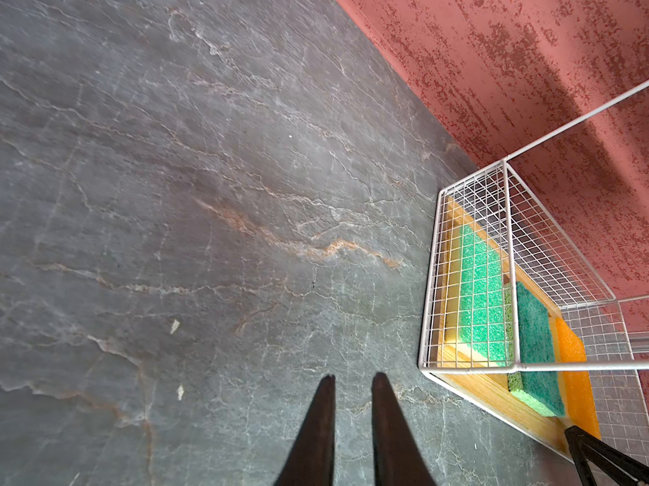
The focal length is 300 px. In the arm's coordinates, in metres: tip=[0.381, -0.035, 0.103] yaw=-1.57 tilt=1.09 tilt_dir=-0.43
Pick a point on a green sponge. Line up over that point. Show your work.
Green sponge: pixel (481, 325)
Where the gripper would land: (241, 391)
Offset right in the picture ≈ 0.189 m
Offset up in the picture ≈ 0.045 m
Picture right, in the arm's axes = (cos(yaw), sin(yaw)) = (cos(-1.57), sin(-1.57)) = (0.001, -1.000)
Picture up, in the arm's axes = (-sin(yaw), cos(yaw)) = (1.000, 0.001)
Move = offset right × picture right + offset up × picture up = 0.189 × (0.001, -1.000) + 0.045 × (1.000, 0.001) = (0.045, -0.189) m
New position = tip + move = (0.381, -0.035) + (0.045, -0.189) = (0.426, -0.224) m
Length of the move = √(0.045² + (-0.189)²) = 0.194 m
Lined up to begin with (within 0.02 m)? 0.194 ≥ 0.02, so no
